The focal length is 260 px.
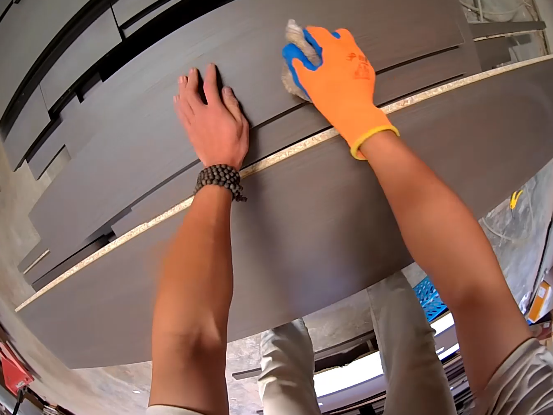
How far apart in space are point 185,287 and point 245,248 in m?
0.282

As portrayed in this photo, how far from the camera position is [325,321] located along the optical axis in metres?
1.020

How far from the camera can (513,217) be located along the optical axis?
92.8 centimetres

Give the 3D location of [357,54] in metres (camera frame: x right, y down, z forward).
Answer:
(0.098, -0.193, 0.265)

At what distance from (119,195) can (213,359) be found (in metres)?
0.378

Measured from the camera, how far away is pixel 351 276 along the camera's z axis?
0.600 metres

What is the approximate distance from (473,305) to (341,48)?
33.4cm

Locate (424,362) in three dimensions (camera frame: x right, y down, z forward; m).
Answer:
(0.295, 0.321, 0.382)

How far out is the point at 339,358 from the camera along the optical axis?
3.631ft

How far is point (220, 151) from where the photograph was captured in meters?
0.370

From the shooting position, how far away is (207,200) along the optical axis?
12.82 inches

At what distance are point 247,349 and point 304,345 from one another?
1.824ft

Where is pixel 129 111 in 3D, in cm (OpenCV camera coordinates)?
(-27.6, -17.4, 38.9)

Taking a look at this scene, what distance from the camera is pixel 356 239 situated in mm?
552

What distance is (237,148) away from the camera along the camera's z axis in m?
0.380

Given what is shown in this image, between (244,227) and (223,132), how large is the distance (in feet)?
0.696

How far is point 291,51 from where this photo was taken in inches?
11.76

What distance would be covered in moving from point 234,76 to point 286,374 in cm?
61.0
